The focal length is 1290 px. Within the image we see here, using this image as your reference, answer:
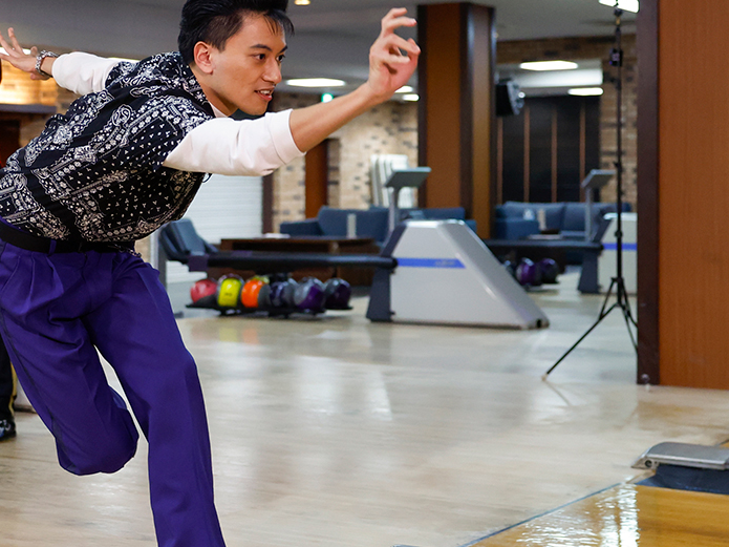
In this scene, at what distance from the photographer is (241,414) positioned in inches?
202

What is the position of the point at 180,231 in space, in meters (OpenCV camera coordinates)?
(-1.57, -0.36, 10.99)

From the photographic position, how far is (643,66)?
6.05 meters

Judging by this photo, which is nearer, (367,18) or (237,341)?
(237,341)

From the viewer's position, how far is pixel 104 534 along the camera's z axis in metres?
3.18

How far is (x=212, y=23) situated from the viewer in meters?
2.25

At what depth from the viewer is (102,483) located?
380 centimetres

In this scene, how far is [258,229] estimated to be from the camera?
19.7 m

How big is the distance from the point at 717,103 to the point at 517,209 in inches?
450

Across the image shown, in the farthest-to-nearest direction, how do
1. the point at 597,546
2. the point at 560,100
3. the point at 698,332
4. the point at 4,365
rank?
the point at 560,100, the point at 698,332, the point at 4,365, the point at 597,546

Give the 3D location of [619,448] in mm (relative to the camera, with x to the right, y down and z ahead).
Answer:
(863, 596, 4452)

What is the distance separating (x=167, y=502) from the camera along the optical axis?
232cm

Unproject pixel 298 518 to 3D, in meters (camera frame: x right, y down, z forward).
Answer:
(-0.17, 0.64, 3.39)

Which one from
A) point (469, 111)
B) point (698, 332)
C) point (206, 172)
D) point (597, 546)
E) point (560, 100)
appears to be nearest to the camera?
point (206, 172)

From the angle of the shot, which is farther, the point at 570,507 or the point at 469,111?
the point at 469,111

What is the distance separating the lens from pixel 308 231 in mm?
14854

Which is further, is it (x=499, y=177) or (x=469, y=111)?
(x=499, y=177)

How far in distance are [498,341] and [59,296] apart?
5868 millimetres

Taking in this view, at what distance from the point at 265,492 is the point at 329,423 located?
125 centimetres

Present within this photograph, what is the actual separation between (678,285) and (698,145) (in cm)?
64

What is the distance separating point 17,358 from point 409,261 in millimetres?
6940

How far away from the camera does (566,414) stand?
5.18 meters

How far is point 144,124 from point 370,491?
6.18 ft
